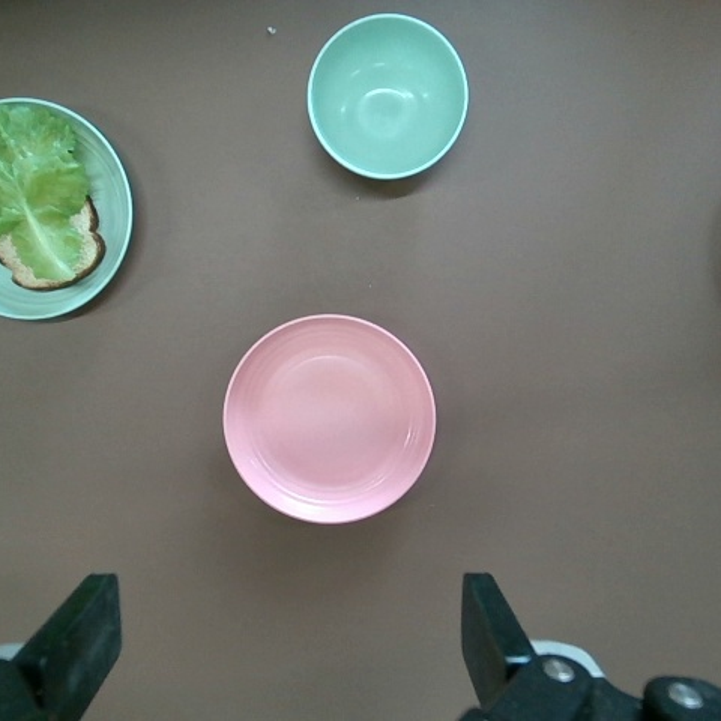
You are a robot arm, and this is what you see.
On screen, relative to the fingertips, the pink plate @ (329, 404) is higher.
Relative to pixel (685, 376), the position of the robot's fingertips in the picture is lower.
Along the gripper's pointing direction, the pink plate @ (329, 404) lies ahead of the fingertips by 402 mm.
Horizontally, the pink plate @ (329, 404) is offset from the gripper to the right.
